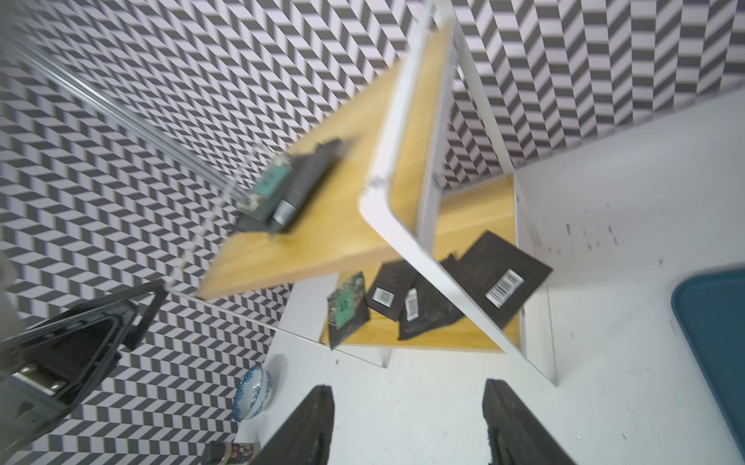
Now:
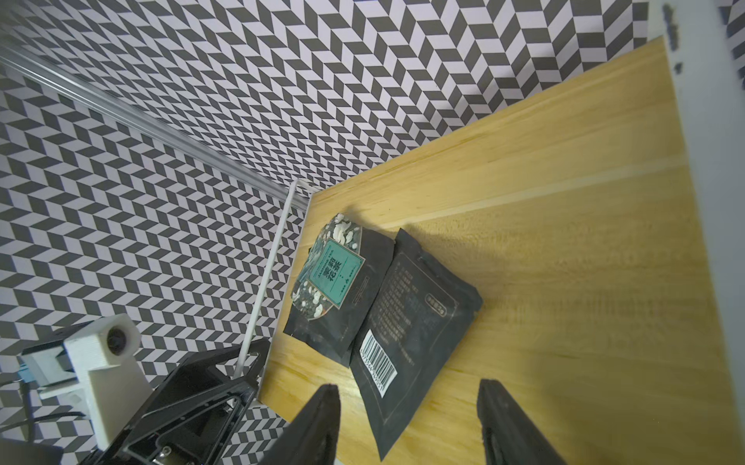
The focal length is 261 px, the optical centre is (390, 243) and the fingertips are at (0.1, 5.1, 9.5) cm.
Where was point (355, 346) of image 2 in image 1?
[272, 213]
